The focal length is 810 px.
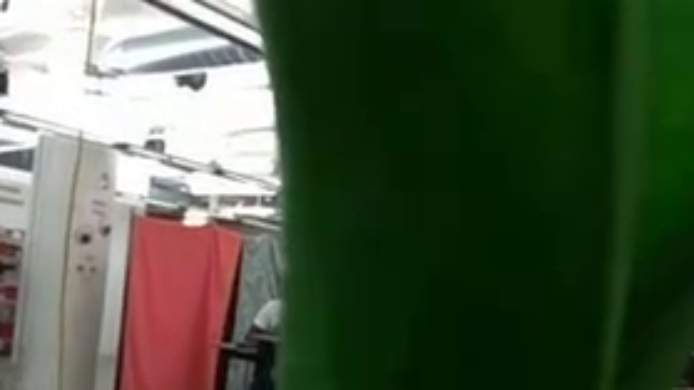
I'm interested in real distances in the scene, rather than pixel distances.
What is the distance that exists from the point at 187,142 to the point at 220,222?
2.038 feet

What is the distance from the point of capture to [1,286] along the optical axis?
18.701ft

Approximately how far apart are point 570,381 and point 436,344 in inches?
0.40

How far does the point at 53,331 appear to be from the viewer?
5706mm

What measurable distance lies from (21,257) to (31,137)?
34.84 inches

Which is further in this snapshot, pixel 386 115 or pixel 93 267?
pixel 93 267

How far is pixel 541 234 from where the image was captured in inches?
2.32

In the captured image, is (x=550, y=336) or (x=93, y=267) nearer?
(x=550, y=336)

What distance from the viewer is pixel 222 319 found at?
19.283ft

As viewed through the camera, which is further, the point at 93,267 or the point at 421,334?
the point at 93,267

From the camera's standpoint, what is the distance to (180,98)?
5843mm

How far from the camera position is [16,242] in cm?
578.1

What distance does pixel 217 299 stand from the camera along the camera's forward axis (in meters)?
5.872

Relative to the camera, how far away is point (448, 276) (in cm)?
5.9

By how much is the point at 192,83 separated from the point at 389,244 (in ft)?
19.572

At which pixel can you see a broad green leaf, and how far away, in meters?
(558, 207), 0.059 meters

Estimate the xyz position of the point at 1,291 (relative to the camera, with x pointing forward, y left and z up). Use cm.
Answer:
(568.4, 255.1, -70.8)

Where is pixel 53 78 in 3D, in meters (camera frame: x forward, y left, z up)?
(5.681, 2.094, 0.828)
